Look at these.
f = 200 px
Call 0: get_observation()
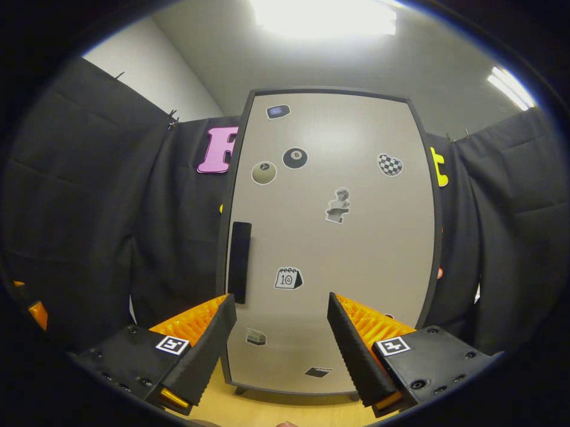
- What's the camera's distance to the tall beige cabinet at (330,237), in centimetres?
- approximately 28.8 cm
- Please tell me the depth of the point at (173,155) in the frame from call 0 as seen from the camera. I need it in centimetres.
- approximately 91.5 cm
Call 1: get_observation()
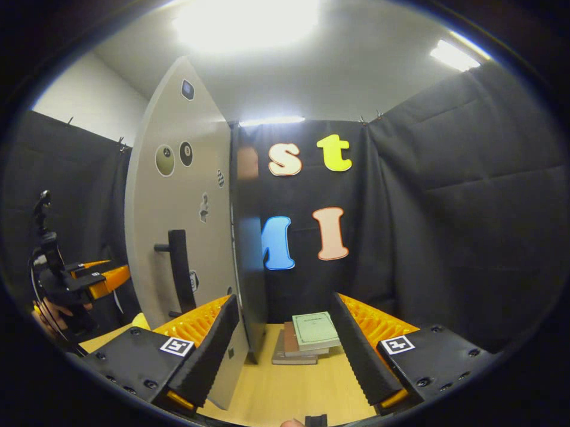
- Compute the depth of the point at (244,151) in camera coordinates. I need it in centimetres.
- approximately 55.2 cm
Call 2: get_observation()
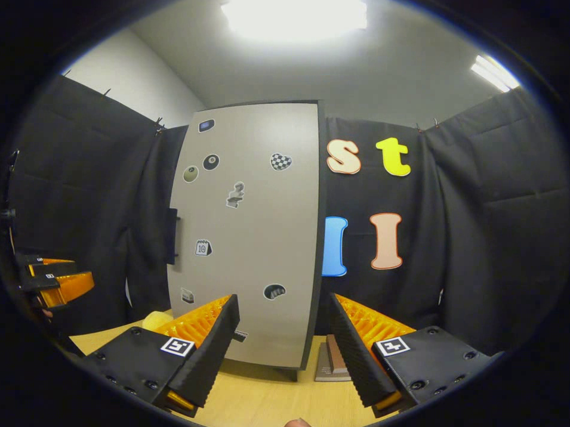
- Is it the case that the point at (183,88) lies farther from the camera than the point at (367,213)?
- yep
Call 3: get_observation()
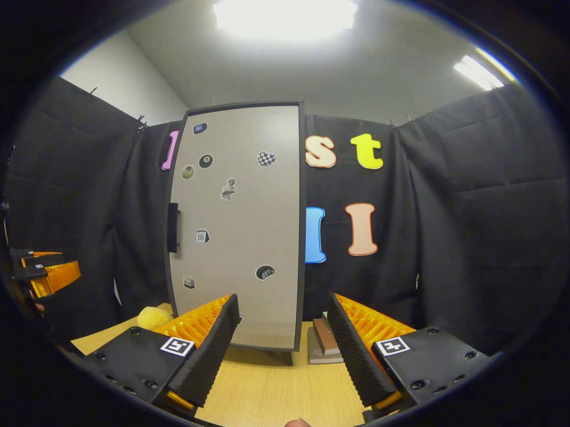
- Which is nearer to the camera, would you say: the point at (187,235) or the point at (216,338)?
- the point at (216,338)
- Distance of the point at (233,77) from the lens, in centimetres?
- approximately 176.4 cm
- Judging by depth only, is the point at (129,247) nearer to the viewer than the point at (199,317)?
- nope
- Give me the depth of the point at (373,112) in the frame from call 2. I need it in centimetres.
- approximately 104.2 cm
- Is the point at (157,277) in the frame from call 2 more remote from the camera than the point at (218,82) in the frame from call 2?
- nope
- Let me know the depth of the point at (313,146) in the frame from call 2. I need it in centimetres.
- approximately 42.8 cm
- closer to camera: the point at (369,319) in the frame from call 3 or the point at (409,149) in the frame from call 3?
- the point at (369,319) in the frame from call 3
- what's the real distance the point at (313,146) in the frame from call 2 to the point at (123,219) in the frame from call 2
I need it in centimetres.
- approximately 126.4 cm
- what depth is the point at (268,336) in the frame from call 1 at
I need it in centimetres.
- approximately 65.1 cm
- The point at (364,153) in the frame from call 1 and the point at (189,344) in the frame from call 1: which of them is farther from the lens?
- the point at (364,153) in the frame from call 1
